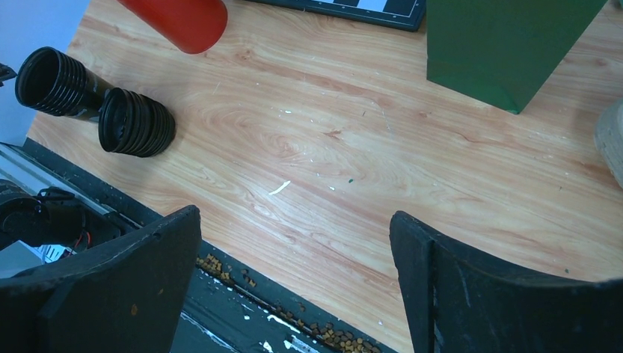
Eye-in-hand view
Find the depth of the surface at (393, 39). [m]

0.415

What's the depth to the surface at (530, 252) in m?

0.327

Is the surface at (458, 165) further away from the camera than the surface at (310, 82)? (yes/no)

No

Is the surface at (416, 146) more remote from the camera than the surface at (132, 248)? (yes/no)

Yes

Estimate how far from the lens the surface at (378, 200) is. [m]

0.384

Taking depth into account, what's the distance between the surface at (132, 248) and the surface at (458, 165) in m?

0.349

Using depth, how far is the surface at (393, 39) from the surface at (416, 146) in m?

0.148

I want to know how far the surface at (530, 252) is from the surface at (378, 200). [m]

0.162

